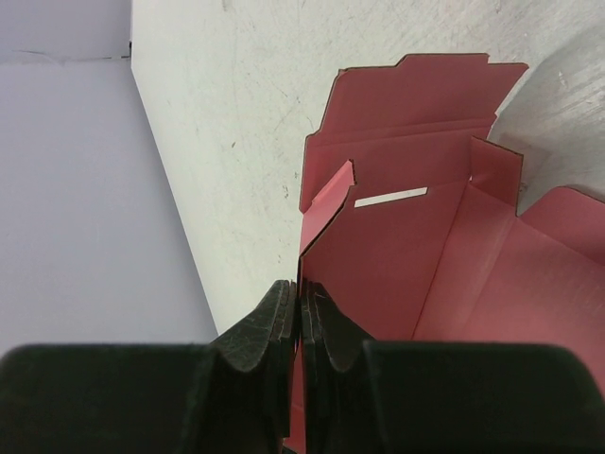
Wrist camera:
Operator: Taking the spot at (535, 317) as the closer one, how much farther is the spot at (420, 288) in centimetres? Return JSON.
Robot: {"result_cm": 3.8}
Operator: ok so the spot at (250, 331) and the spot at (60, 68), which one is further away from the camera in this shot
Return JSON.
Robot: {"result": "spot at (60, 68)"}
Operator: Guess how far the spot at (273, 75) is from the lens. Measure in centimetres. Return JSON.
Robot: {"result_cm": 28.1}
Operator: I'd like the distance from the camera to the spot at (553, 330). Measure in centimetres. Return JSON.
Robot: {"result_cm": 14.0}
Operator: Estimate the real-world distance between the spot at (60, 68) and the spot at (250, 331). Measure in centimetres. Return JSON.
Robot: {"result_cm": 86.5}
